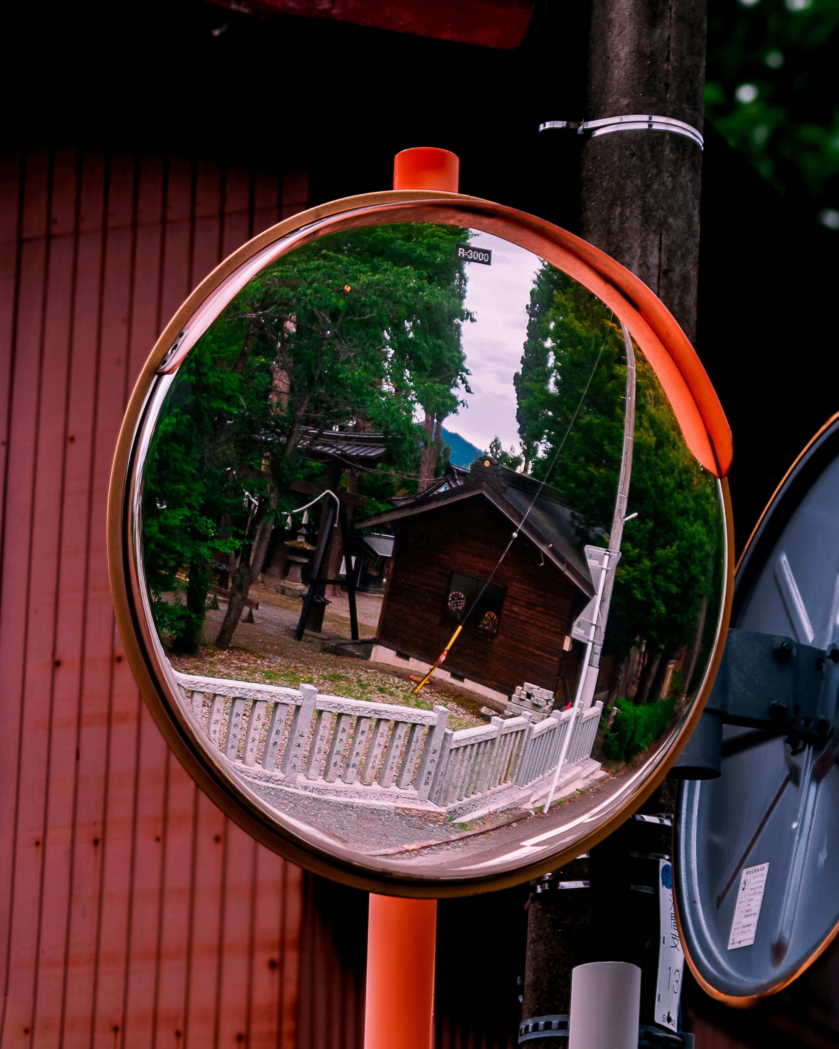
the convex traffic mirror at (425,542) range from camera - 1210 millimetres
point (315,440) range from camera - 1181 millimetres
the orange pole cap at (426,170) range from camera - 1336 millimetres
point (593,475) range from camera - 1301 millimetres
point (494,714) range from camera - 1227 millimetres
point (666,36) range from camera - 1631 millimetres
